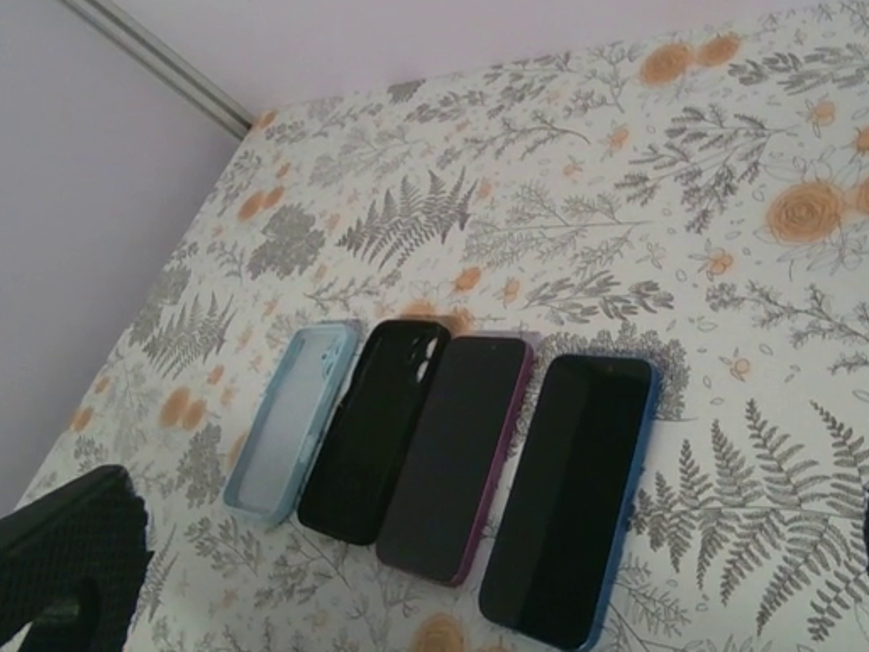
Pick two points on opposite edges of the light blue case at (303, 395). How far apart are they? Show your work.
Actual size ≈ 15.5 cm
Endpoints: (251, 517), (335, 322)
Size in pixels = sqrt((335 - 251)^2 + (517 - 322)^2) = 212 px
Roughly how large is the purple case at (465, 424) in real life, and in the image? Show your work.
Actual size ≈ 14.5 cm
Endpoints: (416, 575), (495, 337)
Size in pixels = sqrt((495 - 416)^2 + (575 - 337)^2) = 251 px
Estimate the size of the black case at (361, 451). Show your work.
Actual size ≈ 15.2 cm
Endpoints: (331, 536), (409, 321)
Size in pixels = sqrt((409 - 331)^2 + (536 - 321)^2) = 229 px
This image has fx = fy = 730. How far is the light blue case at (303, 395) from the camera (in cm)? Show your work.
Distance from the camera = focal length * actual size / size in pixels = 730 * 15.5 / 212 = 53.4 cm
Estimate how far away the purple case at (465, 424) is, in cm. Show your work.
Distance from the camera = focal length * actual size / size in pixels = 730 * 14.5 / 251 = 42.2 cm
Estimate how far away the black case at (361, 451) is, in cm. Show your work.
Distance from the camera = focal length * actual size / size in pixels = 730 * 15.2 / 229 = 48.5 cm
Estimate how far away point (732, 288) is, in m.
0.391
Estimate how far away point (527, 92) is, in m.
0.607
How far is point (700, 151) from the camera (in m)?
0.458
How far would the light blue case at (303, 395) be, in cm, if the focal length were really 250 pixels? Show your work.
Distance from the camera = focal length * actual size / size in pixels = 250 * 15.5 / 212 = 18.3 cm
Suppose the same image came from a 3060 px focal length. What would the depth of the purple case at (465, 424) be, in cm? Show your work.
Distance from the camera = focal length * actual size / size in pixels = 3060 * 14.5 / 251 = 176.8 cm
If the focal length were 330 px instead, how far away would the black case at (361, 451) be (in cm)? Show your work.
Distance from the camera = focal length * actual size / size in pixels = 330 * 15.2 / 229 = 21.9 cm
